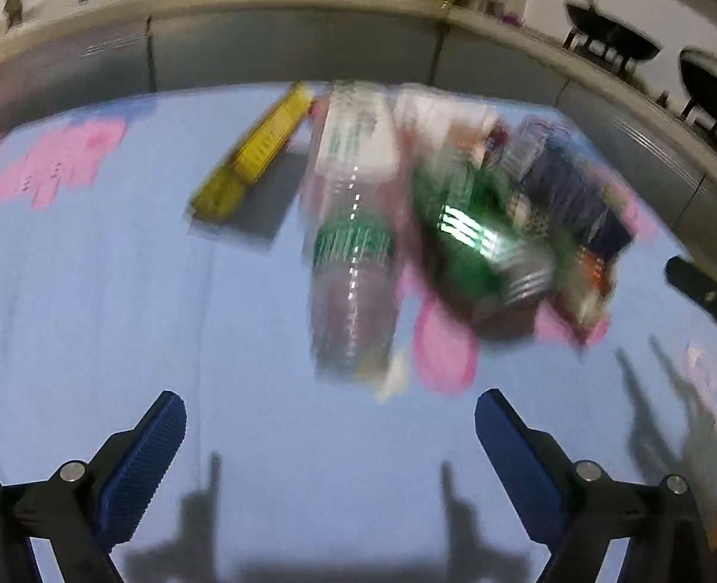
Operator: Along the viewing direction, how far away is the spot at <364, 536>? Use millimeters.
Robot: 130 millimeters.
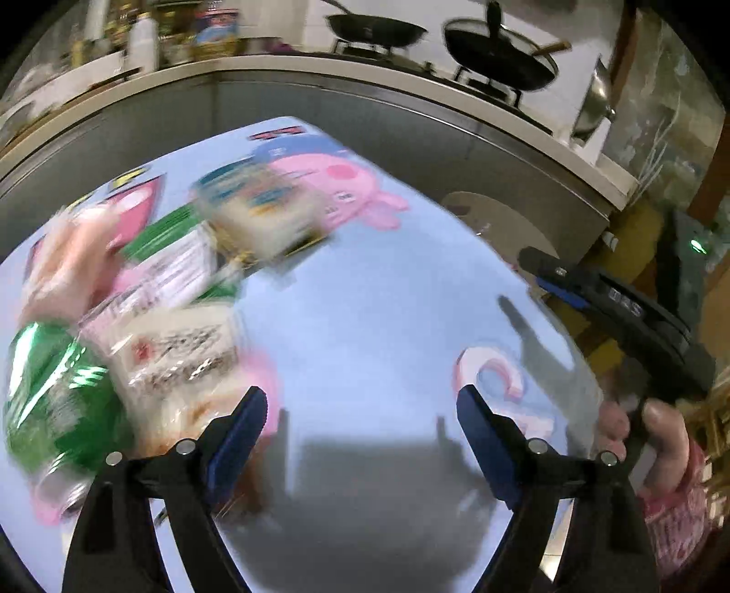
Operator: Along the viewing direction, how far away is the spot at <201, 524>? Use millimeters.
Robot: 42 millimeters.
